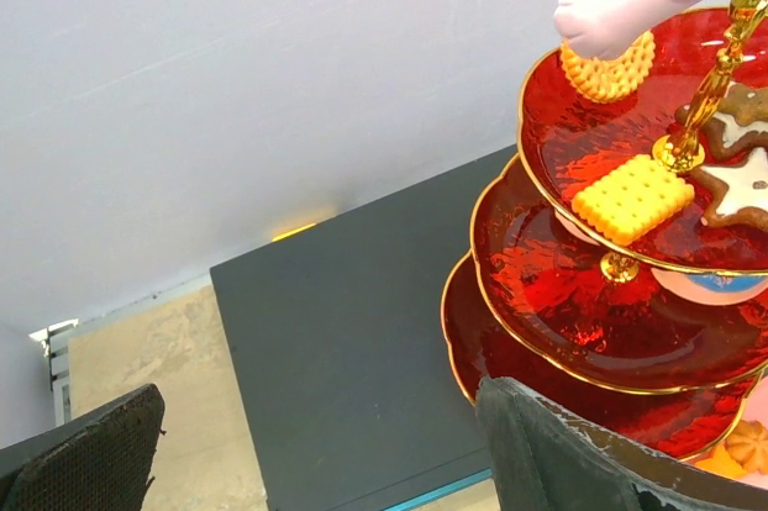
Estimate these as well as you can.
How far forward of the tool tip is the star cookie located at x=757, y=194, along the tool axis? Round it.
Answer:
Along where the gripper points, the separation between its tips and the star cookie located at x=757, y=194 is 0.11 m.
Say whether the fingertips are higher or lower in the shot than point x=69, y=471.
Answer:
The fingertips are higher in the shot.
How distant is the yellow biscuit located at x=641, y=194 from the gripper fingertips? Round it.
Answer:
From the fingertips, the distance to the yellow biscuit located at x=641, y=194 comes to 0.18 m.
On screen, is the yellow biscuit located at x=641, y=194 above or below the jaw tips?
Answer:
The yellow biscuit located at x=641, y=194 appears above the jaw tips in the picture.
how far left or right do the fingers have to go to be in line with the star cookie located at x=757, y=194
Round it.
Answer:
The lateral move that lines the hand up with the star cookie located at x=757, y=194 is 0.18 m to the right.
